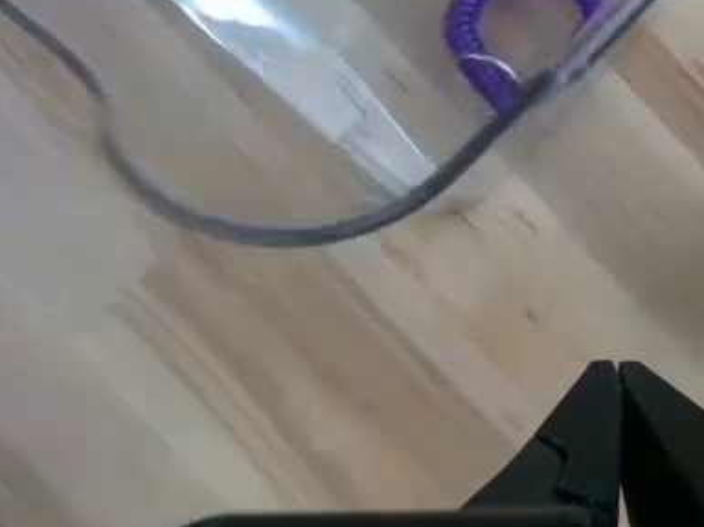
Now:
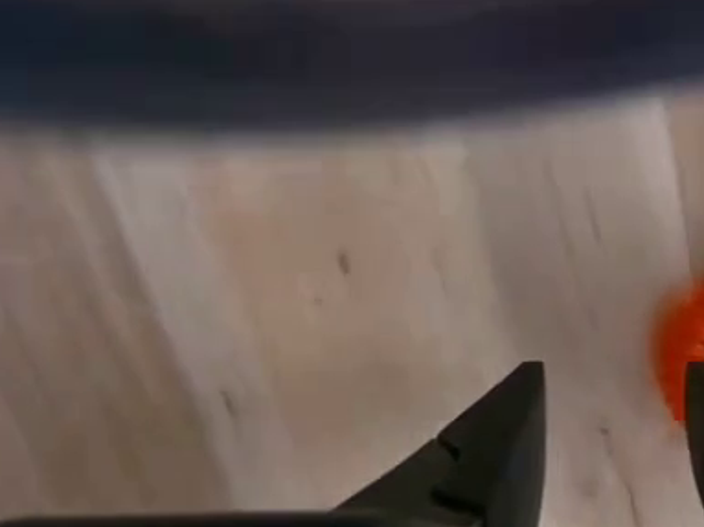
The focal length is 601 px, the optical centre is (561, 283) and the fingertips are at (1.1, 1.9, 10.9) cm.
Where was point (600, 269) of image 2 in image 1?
[676, 240]
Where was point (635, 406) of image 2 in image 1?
out of view
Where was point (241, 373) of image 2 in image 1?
[509, 400]
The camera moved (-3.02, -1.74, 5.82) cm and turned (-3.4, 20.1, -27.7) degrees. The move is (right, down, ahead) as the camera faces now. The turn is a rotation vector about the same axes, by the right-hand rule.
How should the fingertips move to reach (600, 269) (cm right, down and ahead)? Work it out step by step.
In image 1: (676, 240)
Lens distortion: small
With the camera's turn undone = (676, 240) rotated by (3.4, -20.1, 27.7) degrees = (487, 214)
Disparity in x = 487 − 600 = -113 px
Pixels from centre = 487 − 561 = -74 px
Depth = (focal length × move right − pixels from centre × move ahead) / disparity = (601 × (-3.02) − (-74) × 5.82) / (-113) = (-1815.02 − (-430.68)) / (-113) = -1384.34 / (-113) = 12.3 cm
Right of the camera = (x − centre x) × depth / focal length = (600 − 561) × 12.3 / 601 = 0.8 cm
Down from the camera = (y − centre y) × depth / focal length = (269 − 283) × 12.3 / 601 = -0.3 cm
Offset = (right, down, depth) − fingertips = (0.8, -0.3, 12.3) − (1.1, 1.9, 10.9) = (-0.3, -2.2, 1.4) cm
Would the fingertips close on that exact spot? no
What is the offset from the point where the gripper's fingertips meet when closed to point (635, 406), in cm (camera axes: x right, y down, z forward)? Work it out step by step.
In image 1: out of view, so can't triangulate
Depth by eye ≈ 13.4 cm
Right of the camera = (x − centre x) × depth / focal length = (635 − 561) × 13.4 / 601 = 1.6 cm
Down from the camera = (y − centre y) × depth / focal length = (406 − 283) × 13.4 / 601 = 2.7 cm
Offset = (right, down, depth) − fingertips = (1.6, 2.7, 13.4) − (1.1, 1.9, 10.9) = (0.5, 0.8, 2.5) cm
Would the fingertips close on that exact spot? no
